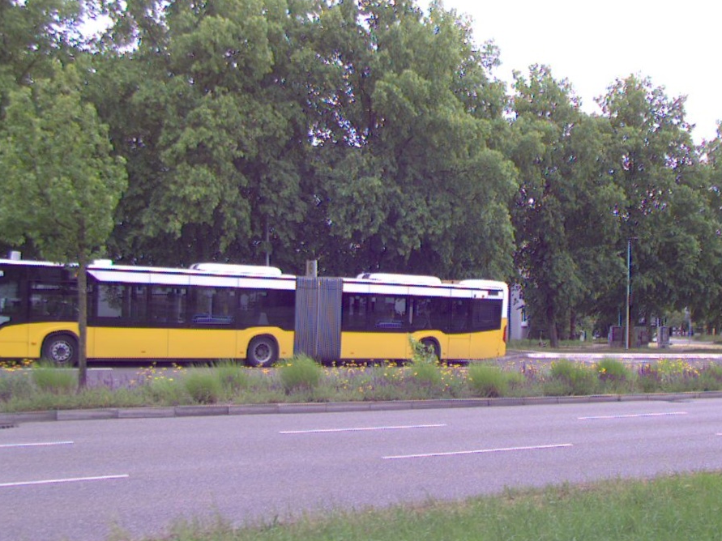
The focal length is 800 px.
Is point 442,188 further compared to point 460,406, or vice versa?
point 442,188

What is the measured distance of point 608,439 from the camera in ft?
35.6

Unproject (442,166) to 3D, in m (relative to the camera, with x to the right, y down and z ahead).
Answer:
(3.26, -3.96, 31.98)

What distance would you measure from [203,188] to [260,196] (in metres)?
4.36

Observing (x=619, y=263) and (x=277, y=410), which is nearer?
(x=277, y=410)

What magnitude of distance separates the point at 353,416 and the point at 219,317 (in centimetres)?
1175

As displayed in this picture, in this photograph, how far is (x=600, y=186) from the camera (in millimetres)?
41566

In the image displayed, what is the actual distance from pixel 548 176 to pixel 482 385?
26583 millimetres

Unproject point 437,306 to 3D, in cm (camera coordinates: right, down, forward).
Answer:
(298, 134, 3064)

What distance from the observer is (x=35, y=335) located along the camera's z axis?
2231cm

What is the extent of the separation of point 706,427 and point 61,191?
1137 cm

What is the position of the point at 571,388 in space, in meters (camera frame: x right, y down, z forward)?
(5.21, 2.80, 19.36)

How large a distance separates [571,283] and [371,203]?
16653 millimetres

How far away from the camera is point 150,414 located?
45.9 feet

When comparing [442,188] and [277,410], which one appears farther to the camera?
[442,188]

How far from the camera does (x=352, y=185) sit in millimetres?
28425

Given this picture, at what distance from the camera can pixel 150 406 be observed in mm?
14302

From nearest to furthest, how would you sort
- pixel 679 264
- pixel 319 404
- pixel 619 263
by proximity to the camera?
pixel 319 404
pixel 619 263
pixel 679 264

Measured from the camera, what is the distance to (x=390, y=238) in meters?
31.7

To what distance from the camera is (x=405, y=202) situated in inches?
1185

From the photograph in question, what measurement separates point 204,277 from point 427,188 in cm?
1061

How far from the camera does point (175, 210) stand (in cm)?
2573

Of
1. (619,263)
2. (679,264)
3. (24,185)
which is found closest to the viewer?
(24,185)
